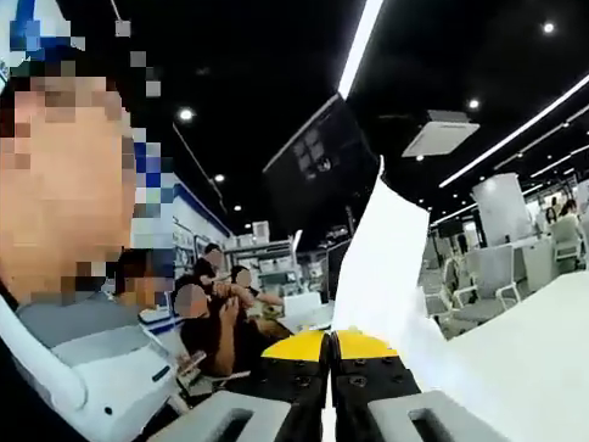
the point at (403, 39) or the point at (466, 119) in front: The point at (403, 39).
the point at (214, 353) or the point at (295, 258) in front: The point at (214, 353).
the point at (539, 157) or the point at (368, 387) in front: The point at (368, 387).
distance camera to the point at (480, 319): 1.54 metres.
